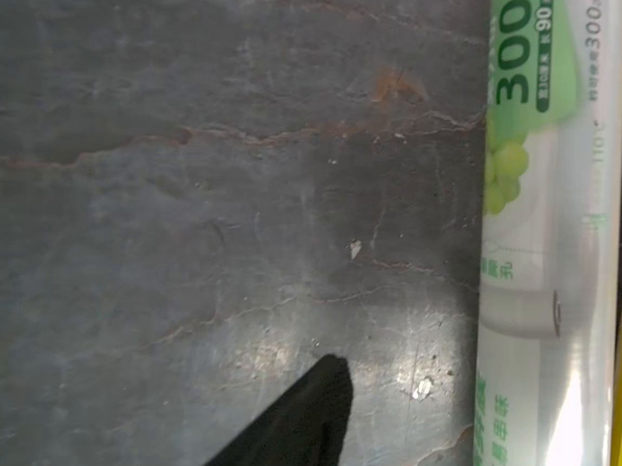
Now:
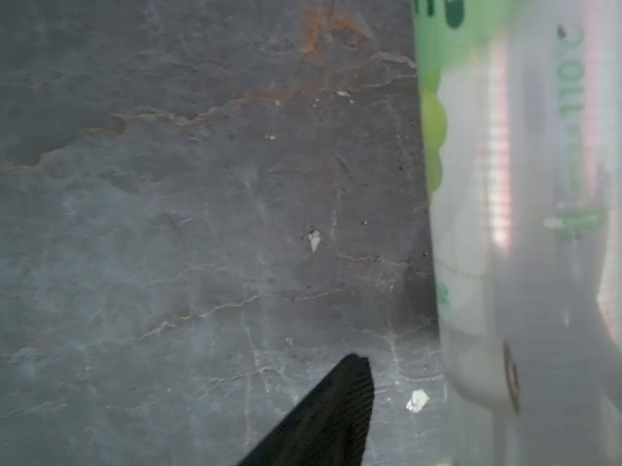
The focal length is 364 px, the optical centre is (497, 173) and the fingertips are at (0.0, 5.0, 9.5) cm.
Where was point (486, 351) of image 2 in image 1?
[539, 300]
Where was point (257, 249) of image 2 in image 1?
[299, 255]
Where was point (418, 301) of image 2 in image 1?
[434, 301]
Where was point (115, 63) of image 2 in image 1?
[195, 83]
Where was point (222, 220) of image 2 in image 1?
[270, 227]
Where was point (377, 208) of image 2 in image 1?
[412, 224]
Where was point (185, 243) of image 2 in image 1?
[226, 248]
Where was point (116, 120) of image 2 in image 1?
[181, 132]
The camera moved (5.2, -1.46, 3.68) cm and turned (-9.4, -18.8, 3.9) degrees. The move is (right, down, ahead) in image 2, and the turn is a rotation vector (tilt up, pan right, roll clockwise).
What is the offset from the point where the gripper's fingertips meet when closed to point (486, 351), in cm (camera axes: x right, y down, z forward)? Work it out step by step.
Match in image 1: (539, 300)
Lens distortion: small
Without the rotation = (539, 300) rotated by (9.4, 18.8, -3.9) degrees = (672, 237)
Disparity in x = 672 - 486 = 186 px
Pixels from centre = 672 - 497 = 175 px
Depth = (focal length · move right - pixels from centre · move ahead) / disparity = (364 · 5.2 - 175 · 3.68) / 186 = (1892.8 - 644) / 186 = 1248.8 / 186 = 6.7 cm
Right of the camera ≈ -0.2 cm
Down from the camera ≈ 3.1 cm
Offset = (right, down, depth) - fingertips = (-0.2, 3.1, 6.7) - (0.0, 5.0, 9.5) = (-0.2, -1.9, -2.8) cm
Between the fingers? no
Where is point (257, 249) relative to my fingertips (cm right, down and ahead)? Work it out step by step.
Match in image 1: (299, 255)
Lens distortion: small
Without the rotation = (299, 255) rotated by (9.4, 18.8, -3.9) degrees = (440, 196)
Disparity in x = 440 - 257 = 183 px
Pixels from centre = 440 - 497 = -57 px
Depth = (focal length · move right - pixels from centre · move ahead) / disparity = (364 · 5.2 - (-57) · 3.68) / 183 = (1892.8 - (-209.76)) / 183 = 2102.56 / 183 = 11.5 cm
Right of the camera = (x - centre x) · depth / focal length = (257 - 497) · 11.5 / 364 = -7.6 cm
Down from the camera = (y - centre y) · depth / focal length = (249 - 173) · 11.5 / 364 = 2.4 cm
Offset = (right, down, depth) - fingertips = (-7.6, 2.4, 11.5) - (0.0, 5.0, 9.5) = (-7.6, -2.6, 2.0) cm
Between the fingers? no
